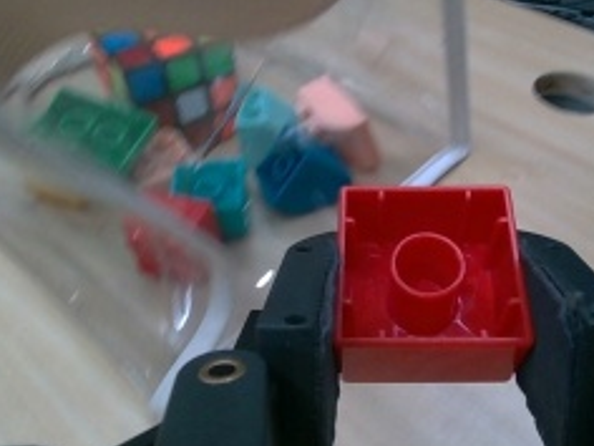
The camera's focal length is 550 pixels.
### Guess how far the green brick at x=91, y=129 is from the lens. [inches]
10.2 inches

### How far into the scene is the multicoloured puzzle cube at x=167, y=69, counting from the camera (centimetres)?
27.2 centimetres

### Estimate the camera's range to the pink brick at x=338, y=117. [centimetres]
27.4 centimetres

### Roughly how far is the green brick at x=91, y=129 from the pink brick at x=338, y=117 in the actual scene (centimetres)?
11.2 centimetres

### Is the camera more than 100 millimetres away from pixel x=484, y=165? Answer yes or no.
Yes

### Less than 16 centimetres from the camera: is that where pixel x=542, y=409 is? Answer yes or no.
Yes

